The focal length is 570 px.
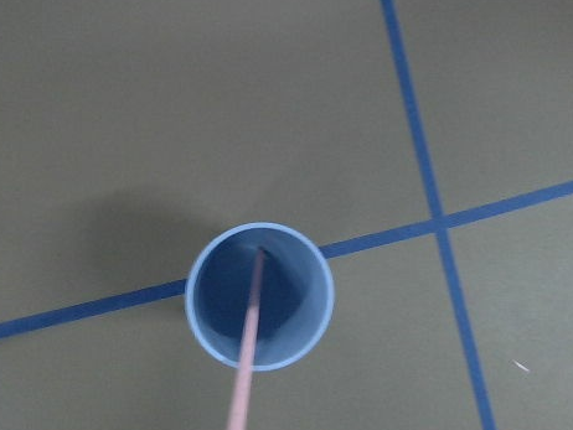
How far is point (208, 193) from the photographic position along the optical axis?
1.334 feet

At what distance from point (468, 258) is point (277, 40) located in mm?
217

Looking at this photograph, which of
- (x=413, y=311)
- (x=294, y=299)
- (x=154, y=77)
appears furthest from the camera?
(x=413, y=311)

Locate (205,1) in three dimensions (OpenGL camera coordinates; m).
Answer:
(-0.059, 0.155, -0.409)

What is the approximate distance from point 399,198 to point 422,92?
0.084 meters

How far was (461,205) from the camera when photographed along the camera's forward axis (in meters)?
0.440

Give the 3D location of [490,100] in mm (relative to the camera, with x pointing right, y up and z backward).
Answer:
(157, 88, -447)

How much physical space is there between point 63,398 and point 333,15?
33.2 centimetres

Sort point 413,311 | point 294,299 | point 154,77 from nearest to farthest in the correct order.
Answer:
point 294,299 → point 154,77 → point 413,311

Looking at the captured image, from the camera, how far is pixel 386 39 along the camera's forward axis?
0.433 meters

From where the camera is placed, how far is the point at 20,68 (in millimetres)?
385

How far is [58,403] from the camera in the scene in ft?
1.263

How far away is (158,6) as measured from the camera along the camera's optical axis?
40.3 cm

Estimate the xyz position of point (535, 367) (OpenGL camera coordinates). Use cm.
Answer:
(18.7, -11.5, -44.7)

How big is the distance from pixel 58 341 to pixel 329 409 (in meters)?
0.194

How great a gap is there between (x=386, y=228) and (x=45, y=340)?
0.252 m

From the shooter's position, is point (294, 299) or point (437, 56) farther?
point (437, 56)

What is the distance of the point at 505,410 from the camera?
44.1 centimetres

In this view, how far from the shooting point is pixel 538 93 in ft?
1.490

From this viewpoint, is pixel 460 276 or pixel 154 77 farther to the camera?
pixel 460 276

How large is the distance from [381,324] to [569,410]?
16.3 centimetres

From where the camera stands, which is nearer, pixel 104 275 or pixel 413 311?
pixel 104 275

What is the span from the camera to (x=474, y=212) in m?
0.442
